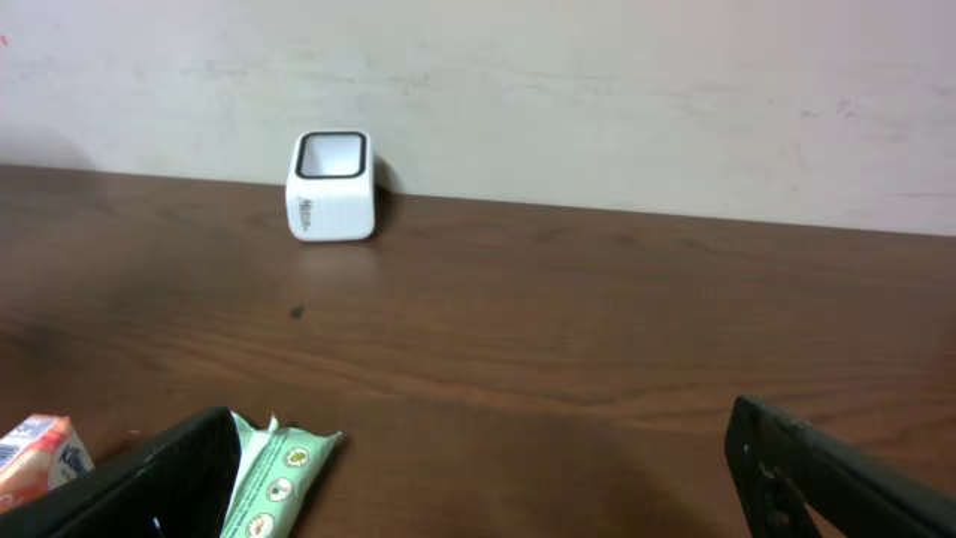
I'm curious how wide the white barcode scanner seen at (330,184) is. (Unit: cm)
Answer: Approximately 8.8 cm.
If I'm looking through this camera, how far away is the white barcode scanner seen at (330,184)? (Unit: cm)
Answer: Approximately 48.7 cm.
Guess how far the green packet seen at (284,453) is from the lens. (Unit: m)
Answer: Approximately 0.255 m.
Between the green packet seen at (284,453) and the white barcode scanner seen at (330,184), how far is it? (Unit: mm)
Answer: Approximately 298 mm.
